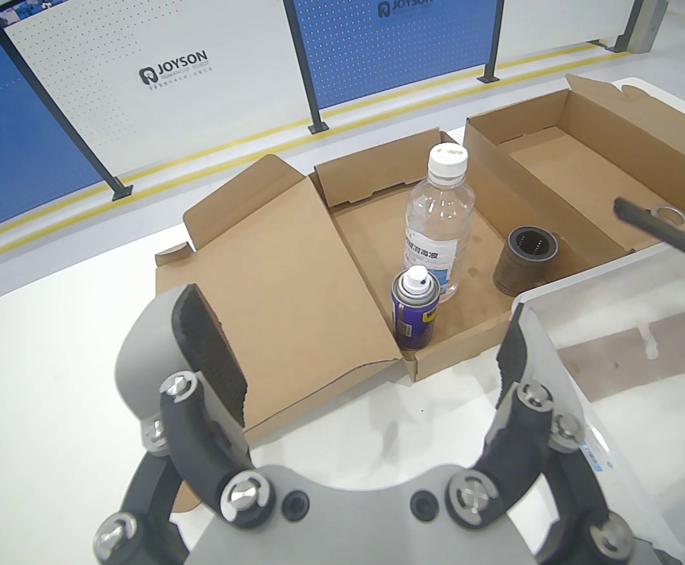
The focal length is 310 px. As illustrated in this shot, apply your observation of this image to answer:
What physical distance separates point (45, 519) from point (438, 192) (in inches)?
20.09

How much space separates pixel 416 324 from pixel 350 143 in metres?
2.07

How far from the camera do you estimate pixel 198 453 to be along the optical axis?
0.07m

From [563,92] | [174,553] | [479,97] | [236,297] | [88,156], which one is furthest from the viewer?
[479,97]

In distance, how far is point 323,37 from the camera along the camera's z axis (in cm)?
193.3

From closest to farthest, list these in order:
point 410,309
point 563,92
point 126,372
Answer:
1. point 126,372
2. point 410,309
3. point 563,92

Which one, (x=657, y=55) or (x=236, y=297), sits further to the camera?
(x=657, y=55)

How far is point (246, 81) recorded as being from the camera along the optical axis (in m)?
1.99

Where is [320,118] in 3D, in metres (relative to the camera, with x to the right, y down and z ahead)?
(-0.163, -1.192, 2.239)

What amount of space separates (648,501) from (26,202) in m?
3.13

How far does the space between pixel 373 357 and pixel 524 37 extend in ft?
10.25

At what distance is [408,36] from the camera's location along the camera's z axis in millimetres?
2057

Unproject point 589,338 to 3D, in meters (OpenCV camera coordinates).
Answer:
(0.268, 0.060, 0.311)

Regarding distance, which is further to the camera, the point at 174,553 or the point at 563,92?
the point at 563,92

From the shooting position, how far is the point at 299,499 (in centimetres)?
6.1

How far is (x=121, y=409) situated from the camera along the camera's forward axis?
0.36m

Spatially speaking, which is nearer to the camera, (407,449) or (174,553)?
(174,553)

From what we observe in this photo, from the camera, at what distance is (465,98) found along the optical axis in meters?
2.24

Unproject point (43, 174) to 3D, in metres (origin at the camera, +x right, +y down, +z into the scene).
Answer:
(-1.968, -0.714, 1.999)

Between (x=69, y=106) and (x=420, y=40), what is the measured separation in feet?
7.48

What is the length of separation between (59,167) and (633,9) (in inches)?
181.76

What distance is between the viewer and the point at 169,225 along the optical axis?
6.249 feet

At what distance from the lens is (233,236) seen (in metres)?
0.45
